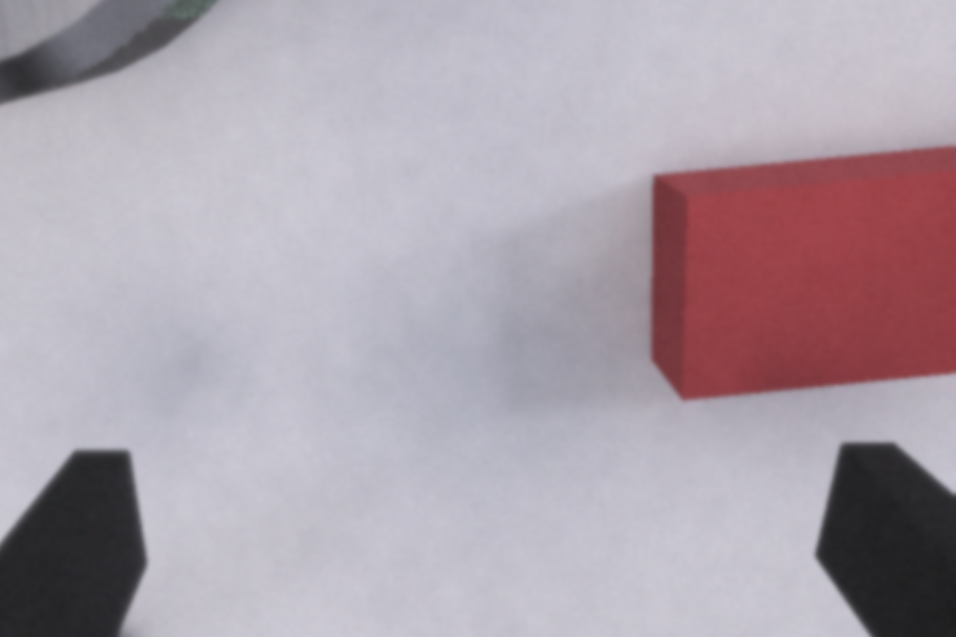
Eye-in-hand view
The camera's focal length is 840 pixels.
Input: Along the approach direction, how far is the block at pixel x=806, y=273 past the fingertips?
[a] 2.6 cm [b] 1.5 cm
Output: [a]
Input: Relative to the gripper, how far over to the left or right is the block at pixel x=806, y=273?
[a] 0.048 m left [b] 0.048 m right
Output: [b]
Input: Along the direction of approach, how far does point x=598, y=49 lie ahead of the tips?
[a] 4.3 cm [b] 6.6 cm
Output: [a]
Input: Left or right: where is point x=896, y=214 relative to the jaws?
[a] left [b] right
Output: [b]
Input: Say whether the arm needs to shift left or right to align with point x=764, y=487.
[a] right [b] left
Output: [a]
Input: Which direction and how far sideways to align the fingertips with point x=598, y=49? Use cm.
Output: 1.9 cm right
